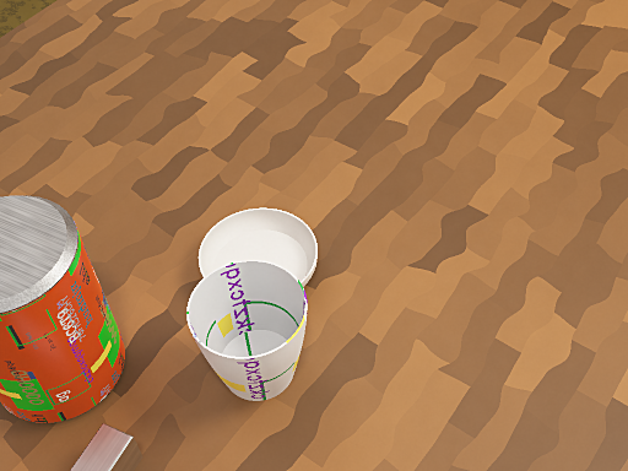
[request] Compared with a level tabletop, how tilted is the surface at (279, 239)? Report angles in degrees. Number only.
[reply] 1
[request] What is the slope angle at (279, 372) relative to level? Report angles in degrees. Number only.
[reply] 80
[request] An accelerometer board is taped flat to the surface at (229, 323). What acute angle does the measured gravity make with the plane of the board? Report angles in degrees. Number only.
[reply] 12
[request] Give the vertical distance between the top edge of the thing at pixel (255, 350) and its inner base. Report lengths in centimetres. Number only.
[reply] 5.2
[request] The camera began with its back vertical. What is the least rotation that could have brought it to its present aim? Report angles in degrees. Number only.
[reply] 50
